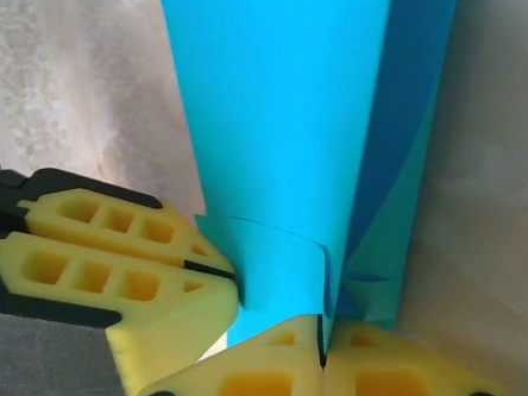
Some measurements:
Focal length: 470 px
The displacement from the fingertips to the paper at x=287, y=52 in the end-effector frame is 0.8 centimetres to the left, 5.1 centimetres up and 2.8 centimetres forward.
